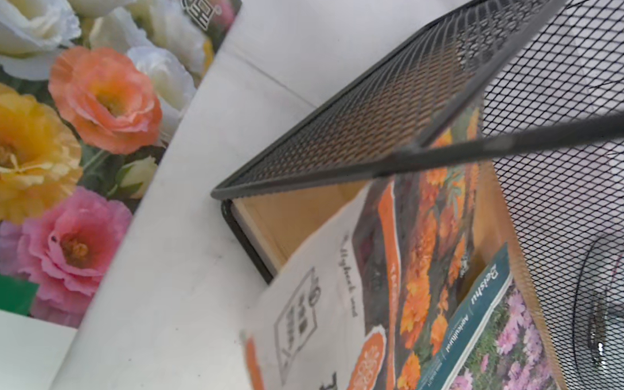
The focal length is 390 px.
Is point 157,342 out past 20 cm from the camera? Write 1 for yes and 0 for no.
0

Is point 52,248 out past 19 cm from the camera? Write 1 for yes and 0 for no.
0

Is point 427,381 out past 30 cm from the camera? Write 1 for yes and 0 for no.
0

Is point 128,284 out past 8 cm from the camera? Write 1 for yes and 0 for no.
1

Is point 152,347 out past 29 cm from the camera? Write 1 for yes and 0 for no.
0

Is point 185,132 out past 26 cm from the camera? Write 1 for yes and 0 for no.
0

